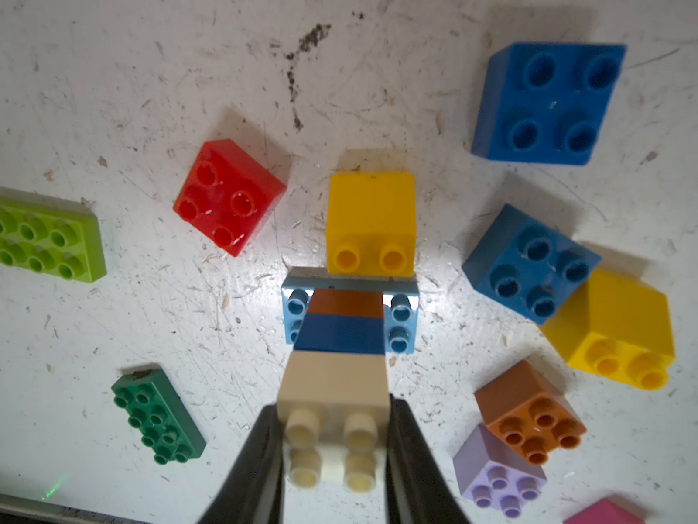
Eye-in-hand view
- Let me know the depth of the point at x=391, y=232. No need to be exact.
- I'd estimate 0.10 m.
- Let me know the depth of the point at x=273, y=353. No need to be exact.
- I'd estimate 0.16 m.
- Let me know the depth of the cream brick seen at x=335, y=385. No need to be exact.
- I'd estimate 0.08 m.
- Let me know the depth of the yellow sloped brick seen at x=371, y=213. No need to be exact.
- I'd estimate 0.10 m.
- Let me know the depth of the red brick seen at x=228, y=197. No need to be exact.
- I'd estimate 0.11 m.
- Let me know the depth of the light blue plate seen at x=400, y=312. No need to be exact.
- I'd estimate 0.14 m.
